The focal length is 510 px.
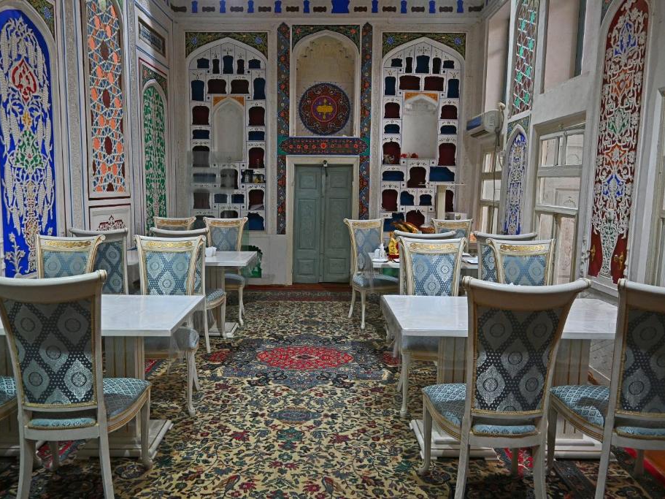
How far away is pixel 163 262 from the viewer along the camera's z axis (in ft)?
11.1

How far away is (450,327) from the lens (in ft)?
7.70

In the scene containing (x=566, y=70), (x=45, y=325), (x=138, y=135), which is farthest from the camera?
(x=138, y=135)

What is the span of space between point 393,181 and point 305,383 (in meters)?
4.40

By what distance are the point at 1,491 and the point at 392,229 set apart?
19.2 feet

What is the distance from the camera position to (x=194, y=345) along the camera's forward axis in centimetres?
319

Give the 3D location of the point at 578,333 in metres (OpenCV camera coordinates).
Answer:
(1.12, 0.38, 2.34)

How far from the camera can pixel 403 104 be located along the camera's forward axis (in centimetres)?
734

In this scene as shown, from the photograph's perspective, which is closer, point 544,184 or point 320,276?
point 544,184

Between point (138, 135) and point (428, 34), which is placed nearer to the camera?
point (138, 135)

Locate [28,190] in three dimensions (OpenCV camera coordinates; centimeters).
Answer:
(-229, -45, 382)

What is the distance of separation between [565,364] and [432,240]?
1.20m

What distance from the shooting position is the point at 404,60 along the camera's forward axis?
725 centimetres

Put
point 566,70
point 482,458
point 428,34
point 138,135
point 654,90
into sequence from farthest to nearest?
point 428,34 → point 138,135 → point 566,70 → point 654,90 → point 482,458

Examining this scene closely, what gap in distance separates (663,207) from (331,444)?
2.45 m

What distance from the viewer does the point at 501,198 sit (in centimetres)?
595

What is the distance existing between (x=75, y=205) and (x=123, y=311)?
239 centimetres

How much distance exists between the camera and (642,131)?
3.31 meters

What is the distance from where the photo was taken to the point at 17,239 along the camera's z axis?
368 cm

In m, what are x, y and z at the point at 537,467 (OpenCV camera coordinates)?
(0.82, 0.87, 2.06)

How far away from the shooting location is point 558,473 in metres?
2.57

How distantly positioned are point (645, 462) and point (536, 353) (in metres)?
1.35

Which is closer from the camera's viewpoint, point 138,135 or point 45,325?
point 45,325
